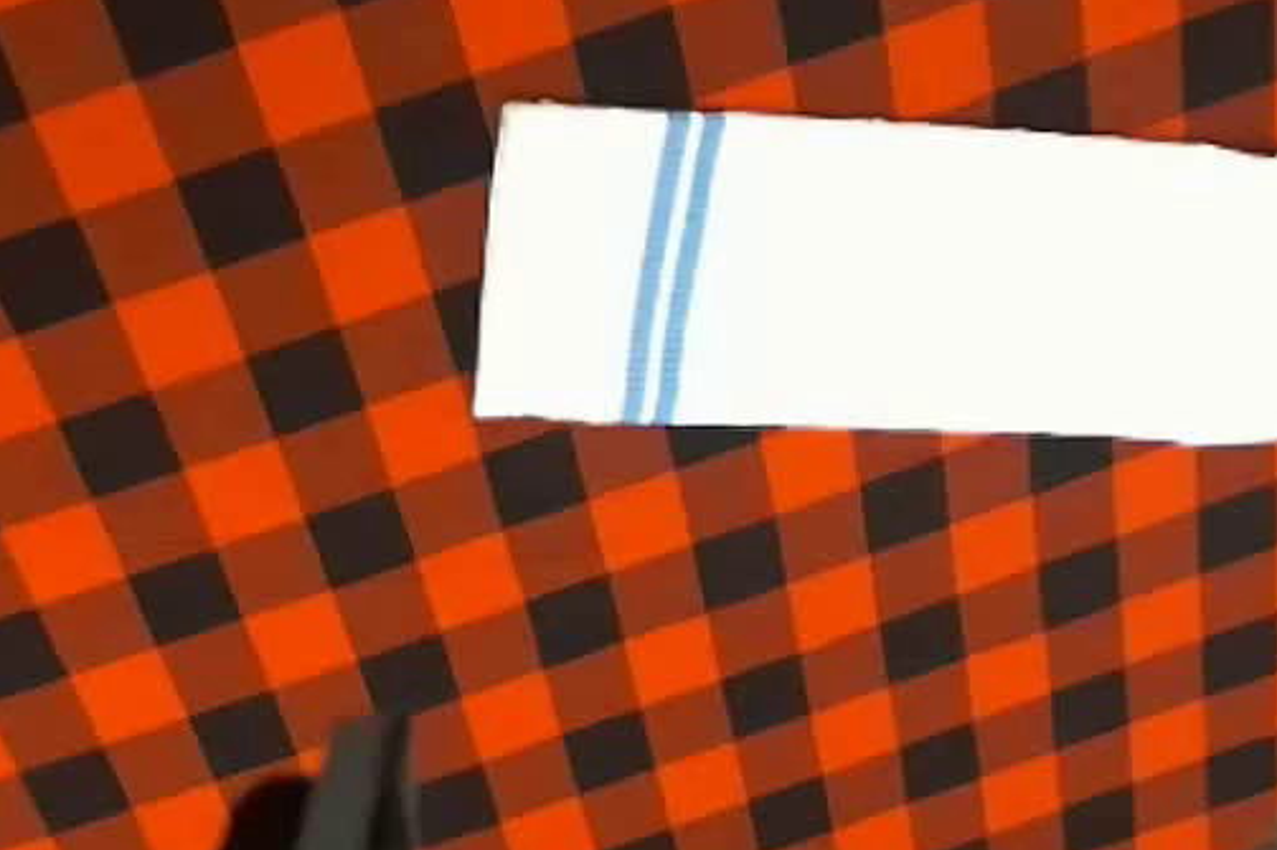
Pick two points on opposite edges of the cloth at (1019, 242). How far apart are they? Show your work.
Real size ~ 13.7 cm
Opposite edges: (1014, 432), (1023, 133)
Size in the image = sqrt((1023 - 1014)**2 + (432 - 133)**2) = 299 px
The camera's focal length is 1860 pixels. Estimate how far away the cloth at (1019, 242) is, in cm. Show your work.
Depth = focal length * real size / size in the image = 1860 * 13.7 / 299 = 85.2 cm
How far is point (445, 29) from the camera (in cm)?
70.5
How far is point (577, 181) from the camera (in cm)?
74.2
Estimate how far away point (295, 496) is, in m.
0.799
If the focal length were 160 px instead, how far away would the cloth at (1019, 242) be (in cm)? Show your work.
Depth = focal length * real size / size in the image = 160 * 13.7 / 299 = 7.3 cm
